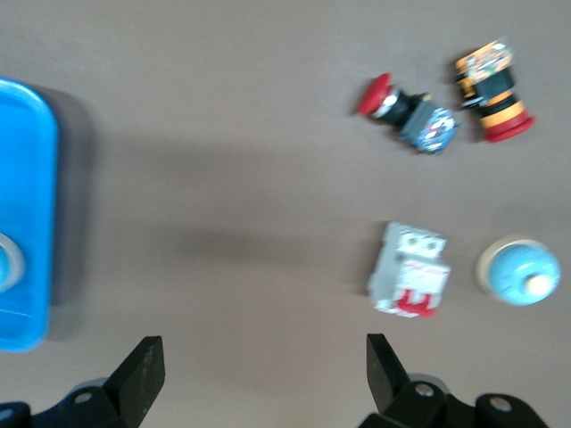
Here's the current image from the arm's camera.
The blue tray near 28,128 sits 0.31 meters from the gripper's fingertips.
